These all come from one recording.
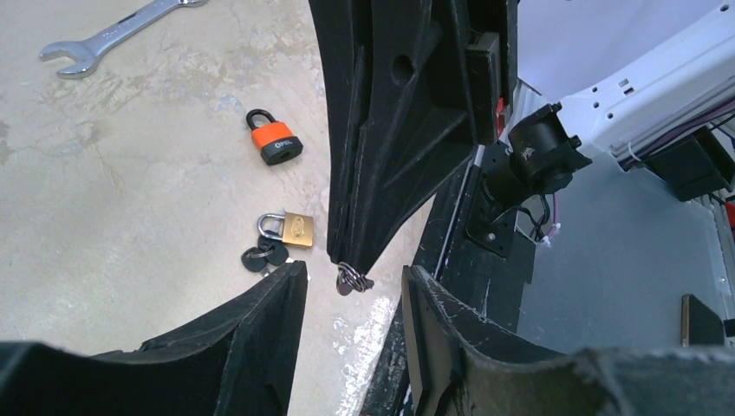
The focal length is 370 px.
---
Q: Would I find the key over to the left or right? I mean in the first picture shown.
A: Left.
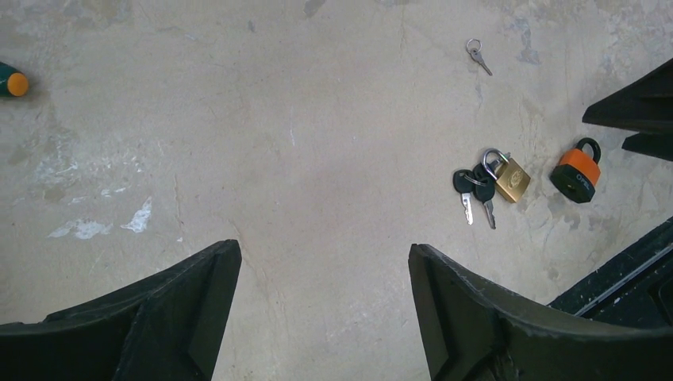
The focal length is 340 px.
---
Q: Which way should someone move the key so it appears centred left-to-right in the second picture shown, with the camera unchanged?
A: Left.
